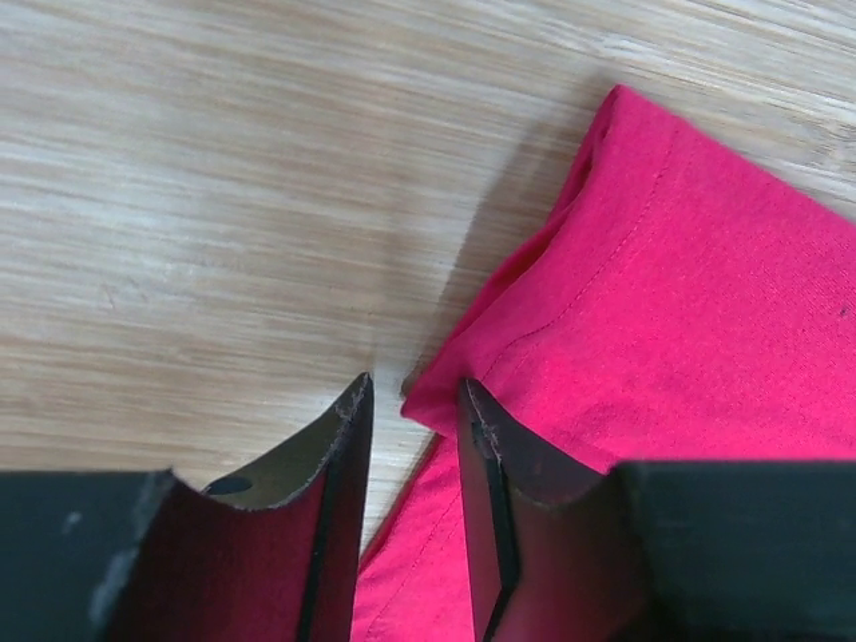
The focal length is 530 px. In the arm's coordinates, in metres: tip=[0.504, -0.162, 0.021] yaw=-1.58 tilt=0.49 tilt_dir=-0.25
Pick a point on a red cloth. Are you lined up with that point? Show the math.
Red cloth: at (673, 320)
Spot straight below the gripper: (417, 388)
Gap right in the picture ≈ 0.073 m
Gap up in the picture ≈ 0.019 m
Picture right, in the arm's axes = (cos(yaw), sin(yaw)) = (cos(-1.58), sin(-1.58)) = (-0.009, -1.000)
Picture up, in the arm's axes = (-sin(yaw), cos(yaw)) = (1.000, -0.009)
Move = gap right · picture right + gap up · picture up = 0.073 · (-0.009, -1.000) + 0.019 · (1.000, -0.009) = (0.018, -0.073) m
Target = tip + move = (0.504, -0.162) + (0.018, -0.073) = (0.522, -0.235) m
Distance to move = √(0.018² + (-0.073)²) = 0.075 m
Lined up (within 0.02 m)? 0.075 ≥ 0.02, so no
